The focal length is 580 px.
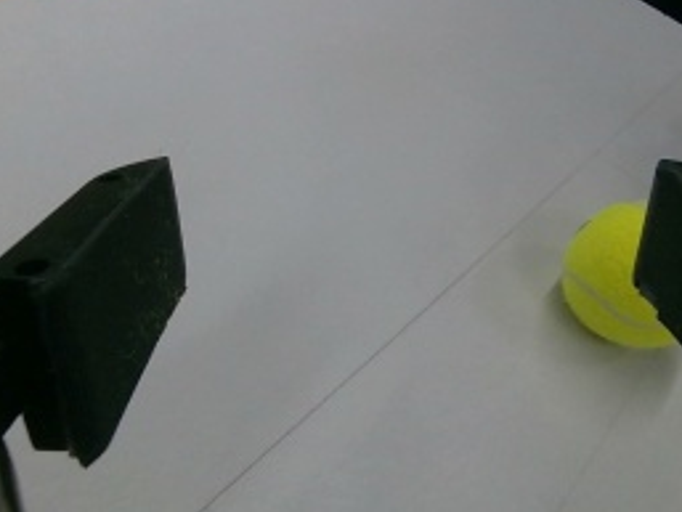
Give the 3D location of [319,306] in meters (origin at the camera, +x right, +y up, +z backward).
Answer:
(-0.009, -0.022, -0.252)

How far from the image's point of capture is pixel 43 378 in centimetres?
7.2

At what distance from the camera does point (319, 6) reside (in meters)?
0.40

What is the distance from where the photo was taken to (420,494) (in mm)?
212

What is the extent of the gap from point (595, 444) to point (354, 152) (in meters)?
0.18

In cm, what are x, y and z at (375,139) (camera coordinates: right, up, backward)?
(2.0, 6.6, -32.4)

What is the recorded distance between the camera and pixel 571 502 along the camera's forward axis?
0.22 metres

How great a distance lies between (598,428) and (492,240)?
10.3 centimetres

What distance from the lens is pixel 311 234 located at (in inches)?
10.82

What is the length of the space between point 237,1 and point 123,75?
11.0 cm

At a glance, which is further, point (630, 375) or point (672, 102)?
point (672, 102)

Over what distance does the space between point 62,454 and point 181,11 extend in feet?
0.91

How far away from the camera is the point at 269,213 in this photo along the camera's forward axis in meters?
0.28

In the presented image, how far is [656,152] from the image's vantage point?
37.5cm

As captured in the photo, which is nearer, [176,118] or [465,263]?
[465,263]

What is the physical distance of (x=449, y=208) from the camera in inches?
11.92
